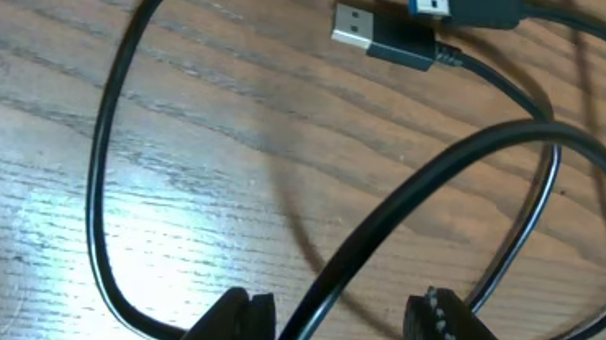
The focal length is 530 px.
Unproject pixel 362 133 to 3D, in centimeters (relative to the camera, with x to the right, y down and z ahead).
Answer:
(2.1, -1.3, 18.3)

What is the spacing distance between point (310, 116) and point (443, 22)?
2.12 inches

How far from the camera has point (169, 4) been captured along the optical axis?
155 mm

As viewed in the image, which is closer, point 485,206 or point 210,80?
point 210,80

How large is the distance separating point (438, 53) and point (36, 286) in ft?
0.500

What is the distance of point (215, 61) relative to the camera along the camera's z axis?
16.4 centimetres

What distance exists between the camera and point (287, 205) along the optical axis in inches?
7.43

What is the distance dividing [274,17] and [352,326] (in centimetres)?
12.6

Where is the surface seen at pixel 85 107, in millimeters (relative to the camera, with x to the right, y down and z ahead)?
(-64, -19, 162)

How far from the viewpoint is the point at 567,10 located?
17.9cm

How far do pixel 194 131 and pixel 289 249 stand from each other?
0.056 meters

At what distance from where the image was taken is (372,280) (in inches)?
8.24

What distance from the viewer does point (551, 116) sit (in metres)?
0.196

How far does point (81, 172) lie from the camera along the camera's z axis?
0.557 ft

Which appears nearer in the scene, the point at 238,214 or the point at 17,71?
the point at 17,71

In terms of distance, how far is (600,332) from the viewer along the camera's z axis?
24.9cm

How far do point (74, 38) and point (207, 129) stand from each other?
46 millimetres

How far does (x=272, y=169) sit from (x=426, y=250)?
7.3 centimetres

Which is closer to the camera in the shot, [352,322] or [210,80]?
[210,80]

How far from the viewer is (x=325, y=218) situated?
194 millimetres

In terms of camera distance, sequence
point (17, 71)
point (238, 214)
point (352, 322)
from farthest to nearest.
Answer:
point (352, 322)
point (238, 214)
point (17, 71)

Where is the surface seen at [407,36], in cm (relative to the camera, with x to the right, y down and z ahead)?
(3.4, -4.3, 16.7)

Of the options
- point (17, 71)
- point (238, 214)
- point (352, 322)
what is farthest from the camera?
point (352, 322)
